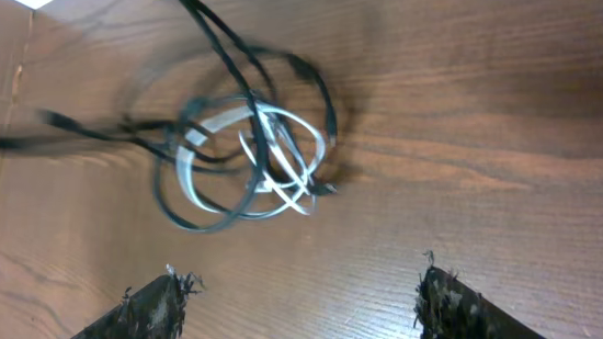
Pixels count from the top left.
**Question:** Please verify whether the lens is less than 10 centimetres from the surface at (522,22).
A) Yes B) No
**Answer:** B

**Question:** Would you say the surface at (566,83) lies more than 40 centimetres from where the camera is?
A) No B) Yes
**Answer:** A

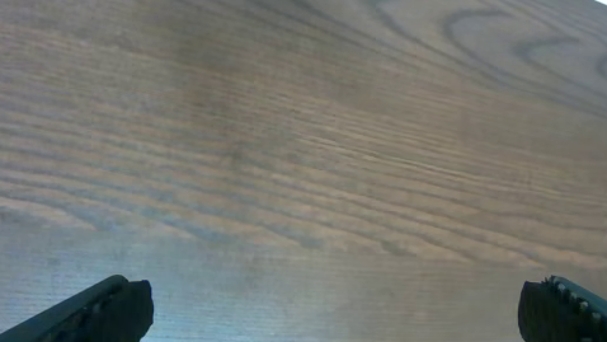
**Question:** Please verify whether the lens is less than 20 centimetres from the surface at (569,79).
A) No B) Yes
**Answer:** A

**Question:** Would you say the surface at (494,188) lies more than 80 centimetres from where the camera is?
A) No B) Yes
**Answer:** A

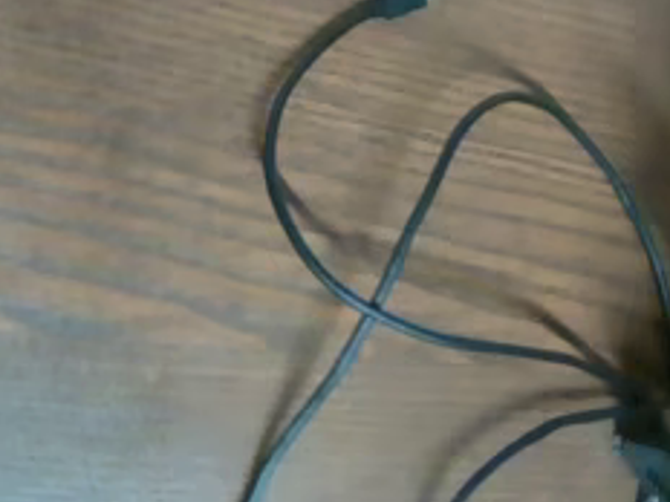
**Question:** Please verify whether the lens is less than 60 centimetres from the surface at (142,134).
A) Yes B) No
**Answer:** A

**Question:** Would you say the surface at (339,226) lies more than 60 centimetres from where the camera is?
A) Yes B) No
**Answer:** B

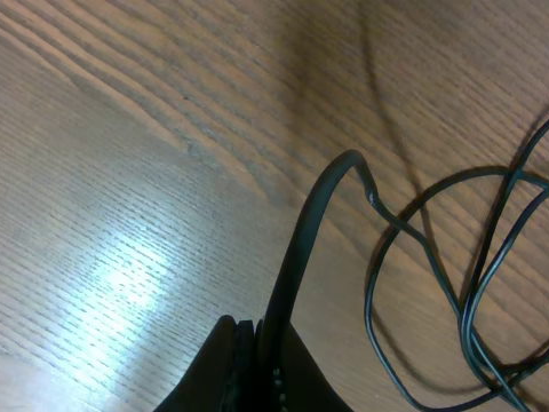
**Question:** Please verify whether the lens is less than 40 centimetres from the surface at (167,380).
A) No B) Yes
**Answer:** B

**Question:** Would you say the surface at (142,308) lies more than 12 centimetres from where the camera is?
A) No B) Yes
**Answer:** B

